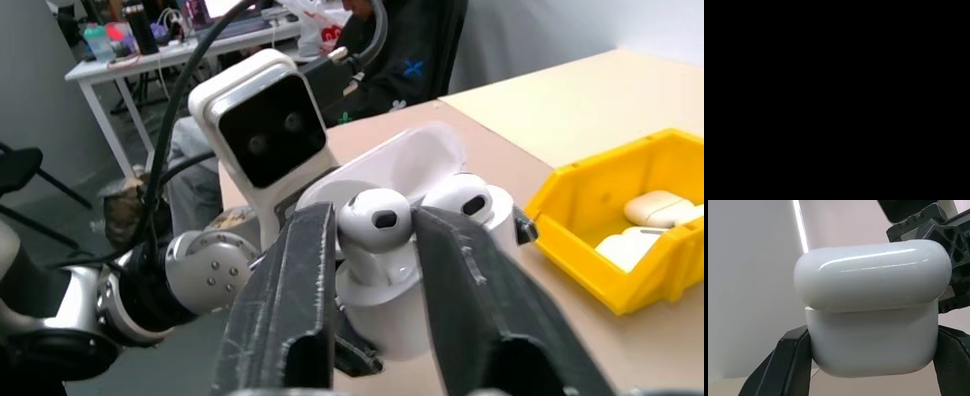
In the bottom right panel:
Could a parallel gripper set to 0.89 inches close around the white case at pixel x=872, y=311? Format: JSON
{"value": false}
